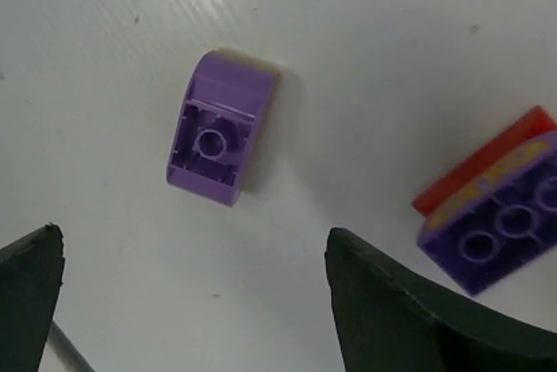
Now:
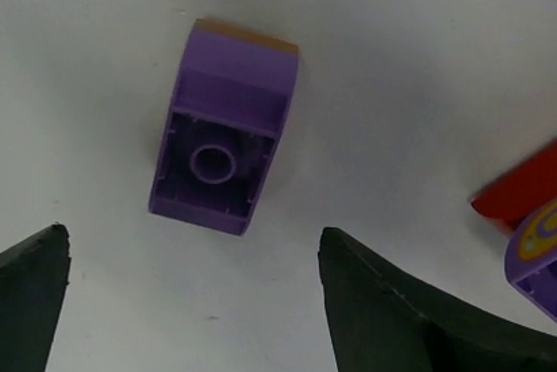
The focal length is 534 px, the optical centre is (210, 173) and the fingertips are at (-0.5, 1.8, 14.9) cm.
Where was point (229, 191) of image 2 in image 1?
[221, 165]
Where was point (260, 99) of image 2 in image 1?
[244, 99]
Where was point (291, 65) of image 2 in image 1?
[270, 80]
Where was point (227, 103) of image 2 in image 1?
[222, 100]
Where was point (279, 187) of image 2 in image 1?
[262, 172]
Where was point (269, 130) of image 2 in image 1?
[249, 120]
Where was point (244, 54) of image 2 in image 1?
[237, 71]
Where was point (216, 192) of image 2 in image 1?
[212, 165]
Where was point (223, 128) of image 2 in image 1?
[219, 119]
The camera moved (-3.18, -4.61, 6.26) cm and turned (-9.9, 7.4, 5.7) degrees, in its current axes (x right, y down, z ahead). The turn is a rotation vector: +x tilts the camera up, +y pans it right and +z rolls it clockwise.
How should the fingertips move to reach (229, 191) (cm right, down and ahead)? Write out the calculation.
Match in image 1: (221, 165)
Lens distortion: small
With the camera's turn undone = (221, 165) rotated by (9.9, -7.4, -5.7) degrees = (146, 74)
Parallax in y = 74 - 191 = -117 px
Pixels from centre = 74 - 173 = -99 px
Depth = (focal length × move down - pixels from centre × move ahead) / parallax = (534 × (-4.61) - (-99) × 6.26) / (-117) = (-2461.74 - (-619.74)) / (-117) = -1842 / (-117) = 15.7 cm
Right of the camera = (x - centre x) × depth / focal length = (229 - 210) × 15.7 / 534 = 0.6 cm
Down from the camera = (y - centre y) × depth / focal length = (191 - 173) × 15.7 / 534 = 0.5 cm
From the fingertips = (right, down, depth) - fingertips = (0.6, 0.5, 15.7) - (-0.5, 1.8, 14.9) = (1.1, -1.3, 0.8) cm
Between the fingers? no
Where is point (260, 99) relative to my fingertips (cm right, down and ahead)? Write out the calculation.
Match in image 1: (244, 99)
Lens distortion: small
With the camera's turn undone = (244, 99) rotated by (9.9, -7.4, -5.7) degrees = (162, 2)
Parallax in x = 162 - 260 = -98 px
Pixels from centre = 162 - 210 = -48 px
Depth = (focal length × move right - pixels from centre × move ahead) / parallax = (534 × (-3.18) - (-48) × 6.26) / (-98) = (-1698.12 - (-300.48)) / (-98) = -1397.64 / (-98) = 14.3 cm
Right of the camera = (x - centre x) × depth / focal length = (260 - 210) × 14.3 / 534 = 1.3 cm
Down from the camera = (y - centre y) × depth / focal length = (99 - 173) × 14.3 / 534 = -2.0 cm
From the fingertips = (right, down, depth) - fingertips = (1.3, -2.0, 14.3) - (-0.5, 1.8, 14.9) = (1.8, -3.8, -0.6) cm
Between the fingers? no
